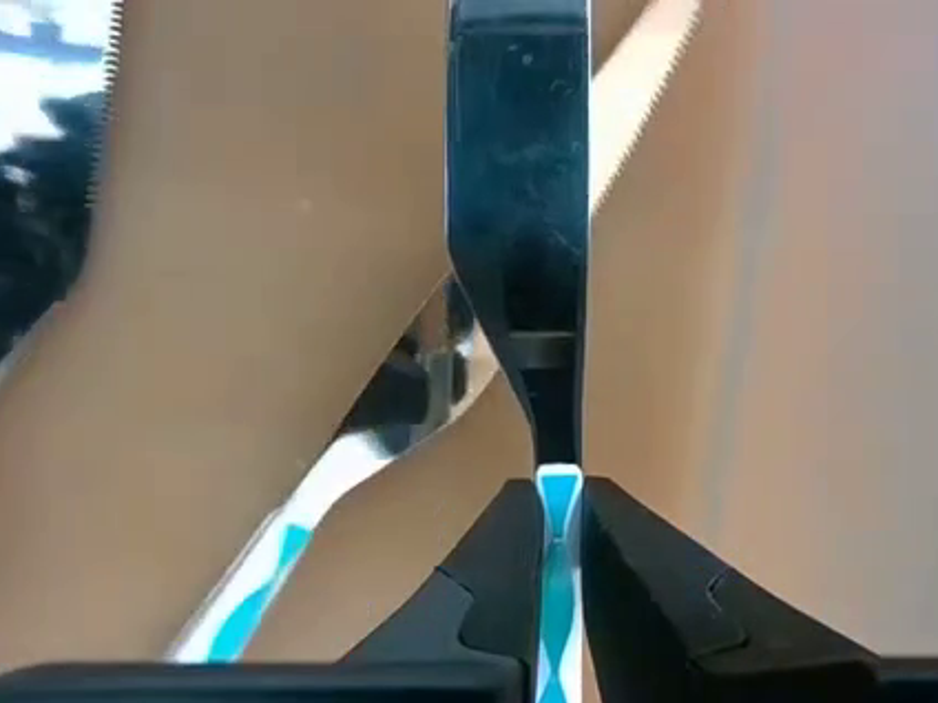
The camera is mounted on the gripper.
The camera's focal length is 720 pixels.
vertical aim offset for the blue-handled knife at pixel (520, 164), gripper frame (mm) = 50 up
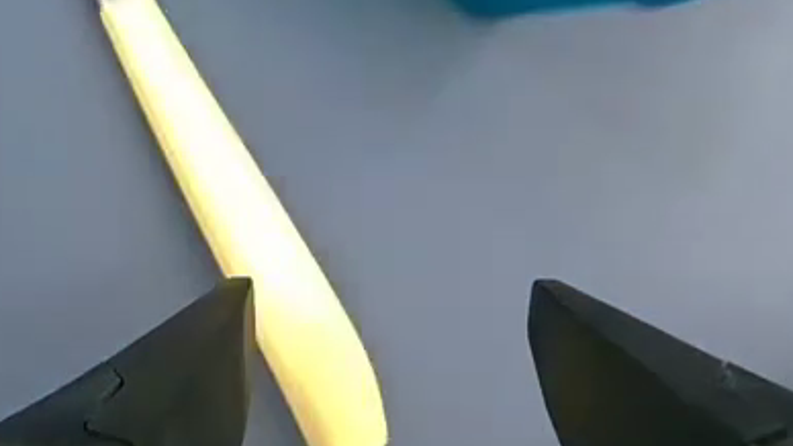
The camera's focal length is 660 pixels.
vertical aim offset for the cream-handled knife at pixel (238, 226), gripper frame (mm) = 7 up
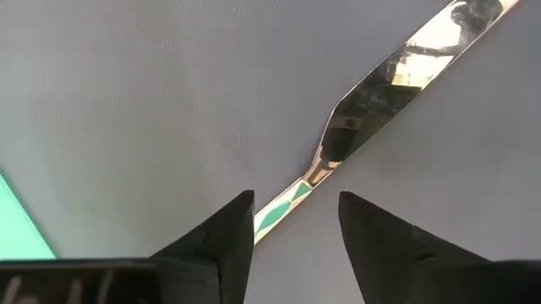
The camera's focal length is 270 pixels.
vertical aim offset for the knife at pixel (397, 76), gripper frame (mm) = 49 up
